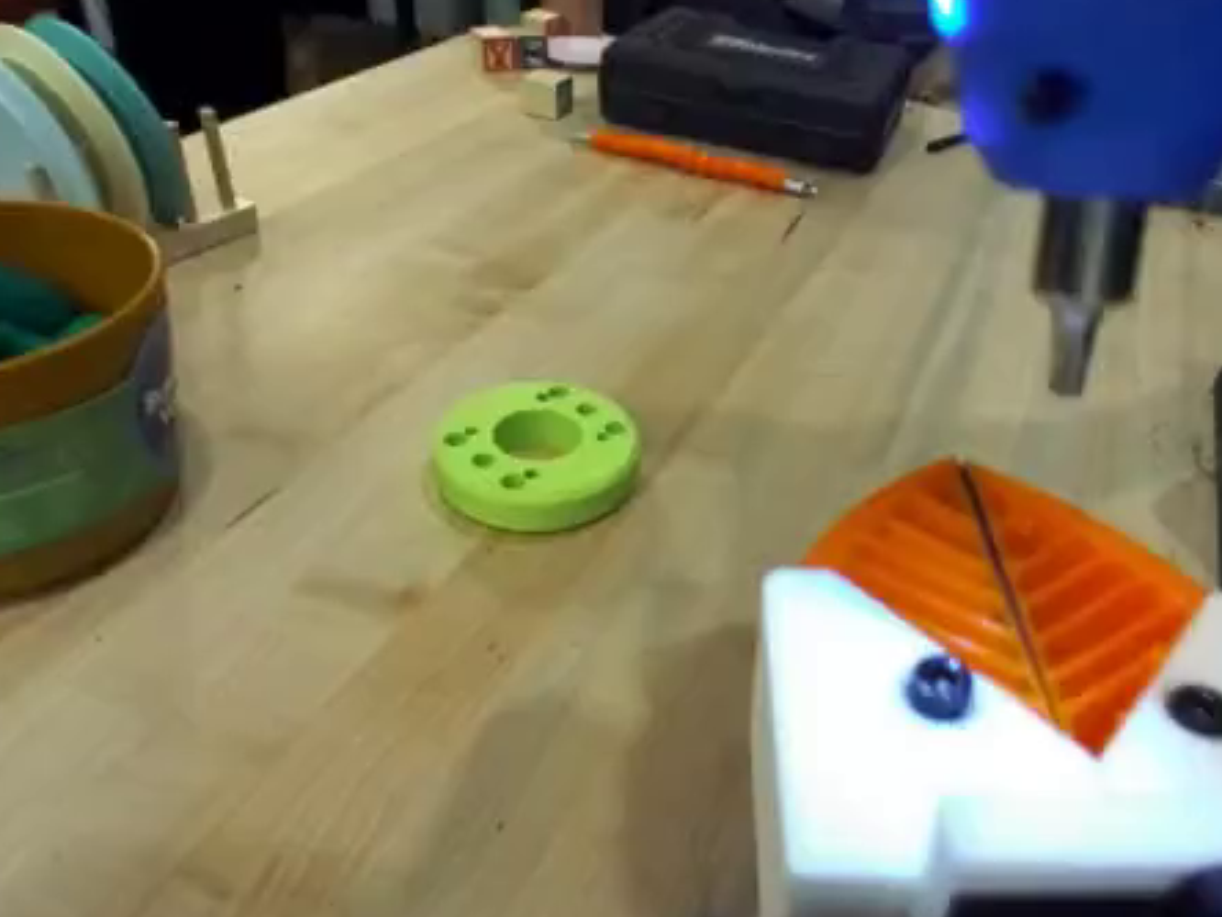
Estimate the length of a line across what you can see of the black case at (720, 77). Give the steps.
Real span ≈ 23.1 cm
Edge pixels: (606, 55), (898, 113)
Span in pixels = sqrt((898 - 606)^2 + (113 - 55)^2) = 298 px
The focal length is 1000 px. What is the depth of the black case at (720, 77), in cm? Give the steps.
Depth = focal length * real span / span in pixels = 1000 * 23.1 / 298 = 77.5 cm
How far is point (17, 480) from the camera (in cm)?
32.5
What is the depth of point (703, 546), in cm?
41.5
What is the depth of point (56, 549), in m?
0.350
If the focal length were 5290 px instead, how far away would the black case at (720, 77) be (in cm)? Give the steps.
Depth = focal length * real span / span in pixels = 5290 * 23.1 / 298 = 410.1 cm
